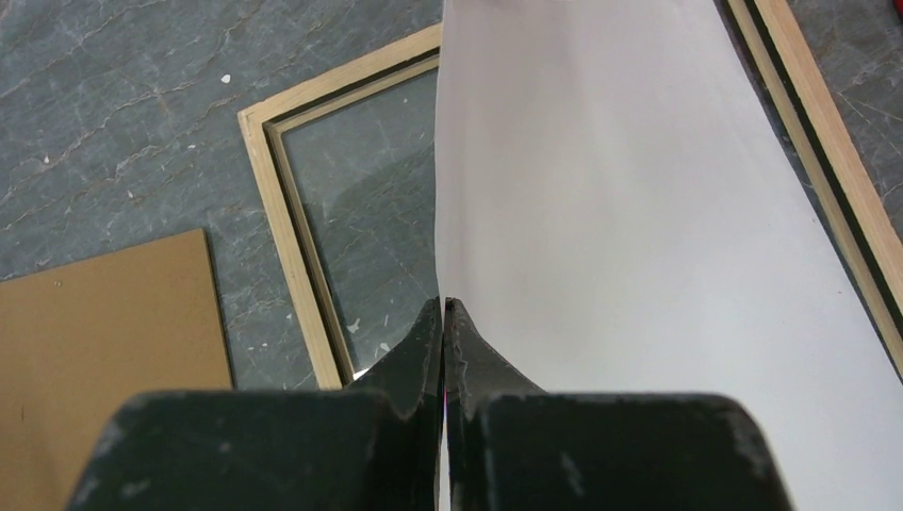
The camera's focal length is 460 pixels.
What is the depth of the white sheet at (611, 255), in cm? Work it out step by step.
Physical span: about 22.9 cm
Edges: (438, 255), (836, 255)
Apparent span = 836 - 438 = 398 px
Distance = focal length * physical span / apparent span = 460 * 22.9 / 398 = 26.5 cm
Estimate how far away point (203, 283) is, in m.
0.320
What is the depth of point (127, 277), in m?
0.331
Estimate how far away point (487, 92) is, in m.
0.280
